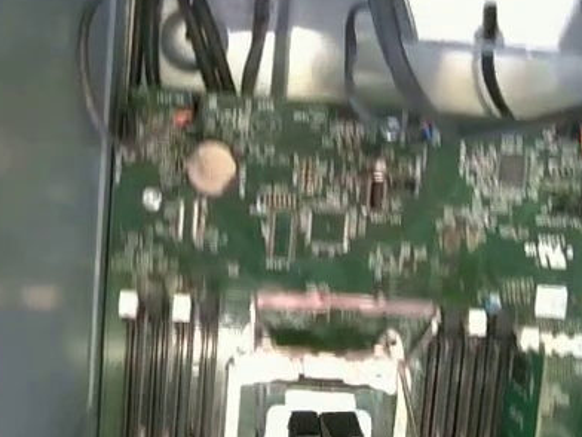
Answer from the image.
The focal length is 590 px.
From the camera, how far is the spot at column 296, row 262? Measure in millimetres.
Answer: 245 mm
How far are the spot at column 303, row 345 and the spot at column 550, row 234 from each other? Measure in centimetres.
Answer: 11.4 cm
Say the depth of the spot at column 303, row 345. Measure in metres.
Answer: 0.248 m
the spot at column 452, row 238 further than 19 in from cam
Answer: nope
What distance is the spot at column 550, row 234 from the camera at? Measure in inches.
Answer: 9.8 in
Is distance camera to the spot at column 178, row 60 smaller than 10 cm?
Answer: nope
